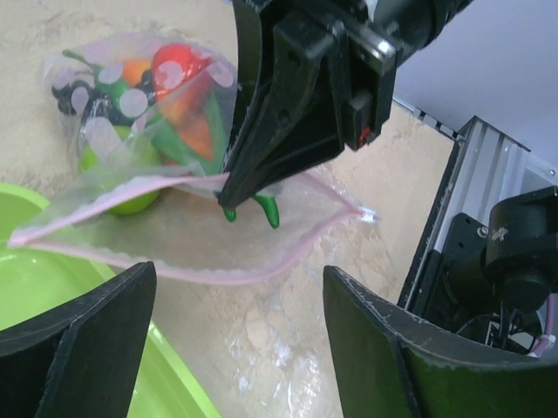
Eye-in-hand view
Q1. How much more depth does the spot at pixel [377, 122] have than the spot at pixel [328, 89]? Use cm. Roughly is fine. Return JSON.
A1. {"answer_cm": 3}

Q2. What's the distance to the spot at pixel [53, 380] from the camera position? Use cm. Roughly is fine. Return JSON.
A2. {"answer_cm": 7}

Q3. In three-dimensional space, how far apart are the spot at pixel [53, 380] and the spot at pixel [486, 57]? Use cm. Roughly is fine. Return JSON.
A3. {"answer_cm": 62}

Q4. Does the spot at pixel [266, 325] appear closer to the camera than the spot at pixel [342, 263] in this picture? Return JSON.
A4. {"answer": true}

